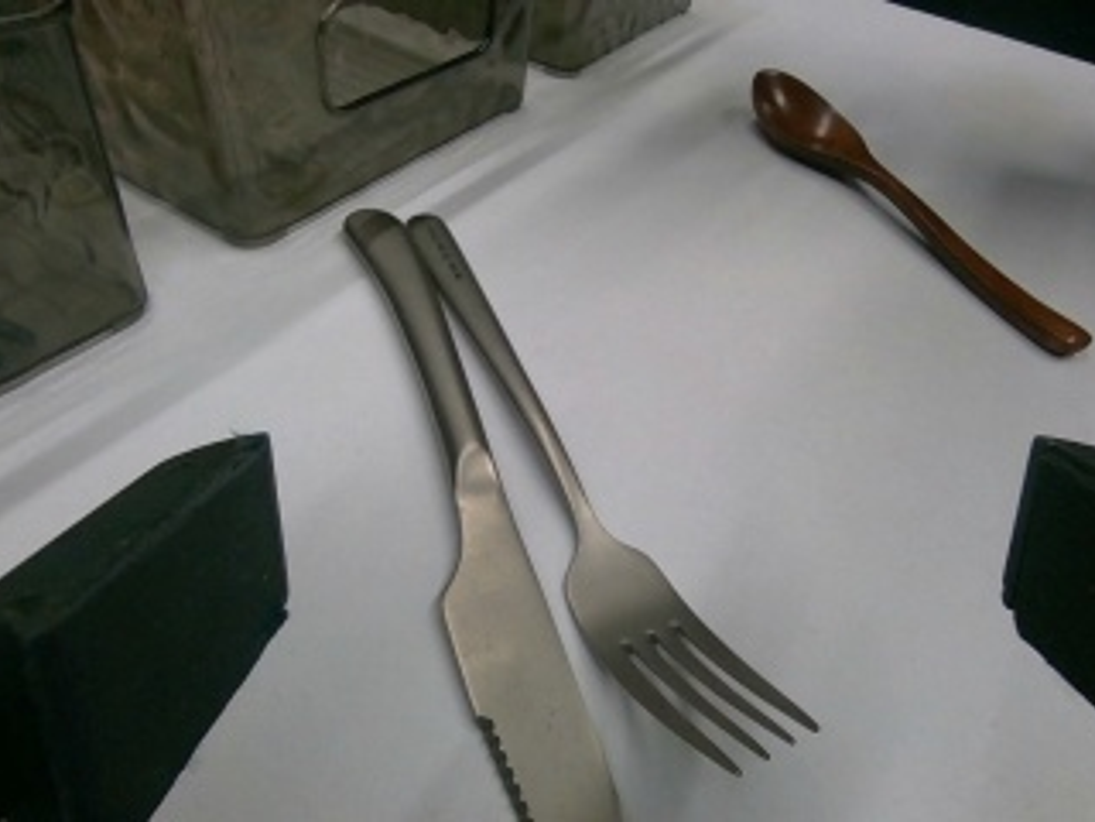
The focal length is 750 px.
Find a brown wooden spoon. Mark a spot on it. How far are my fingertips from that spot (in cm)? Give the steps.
Where the fingertips would meet: pixel (641, 460), depth ≈ 11.4 cm
Brown wooden spoon: pixel (805, 128), depth ≈ 31.4 cm
Ahead = object depth - fingertip depth = 31.4 - 11.4 = 20.0 cm
Right of the fingertips ≈ 8.7 cm
Down from the fingertips ≈ -12.7 cm
Straight-line distance = sqrt(ahead^2 + right^2 + down^2) = sqrt(20.0^2 + 8.7^2 + (-12.7)^2) = 25.2 cm
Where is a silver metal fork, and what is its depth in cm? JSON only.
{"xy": [655, 645], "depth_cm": 15.7}
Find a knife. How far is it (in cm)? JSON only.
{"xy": [521, 683], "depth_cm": 14.6}
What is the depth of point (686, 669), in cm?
15.3
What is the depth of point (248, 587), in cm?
7.9
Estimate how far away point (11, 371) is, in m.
0.175
